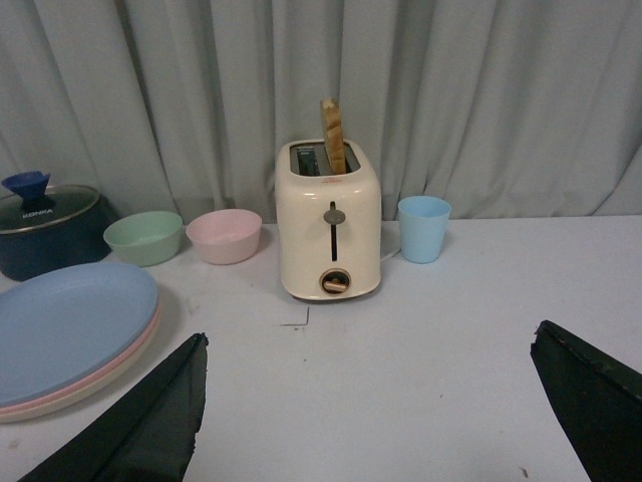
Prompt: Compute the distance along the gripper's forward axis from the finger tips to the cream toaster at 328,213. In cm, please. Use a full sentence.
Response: Along the gripper's pointing direction, the cream toaster at 328,213 lies ahead of the fingertips by 32.4 cm.

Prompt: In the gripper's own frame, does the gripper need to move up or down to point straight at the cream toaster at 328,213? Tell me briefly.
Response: You'd move down.

